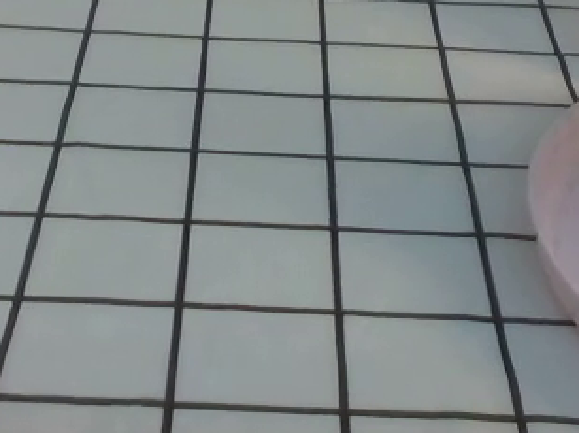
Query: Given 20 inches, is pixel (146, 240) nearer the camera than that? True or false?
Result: True
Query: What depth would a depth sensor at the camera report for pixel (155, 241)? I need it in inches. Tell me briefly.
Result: The depth is 14.3 inches.
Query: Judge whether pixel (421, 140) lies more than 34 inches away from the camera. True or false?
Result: False
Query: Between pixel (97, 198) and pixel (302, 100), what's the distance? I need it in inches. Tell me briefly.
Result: My estimate is 3.8 inches.
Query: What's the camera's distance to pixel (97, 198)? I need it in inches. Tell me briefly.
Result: It's 14.9 inches away.
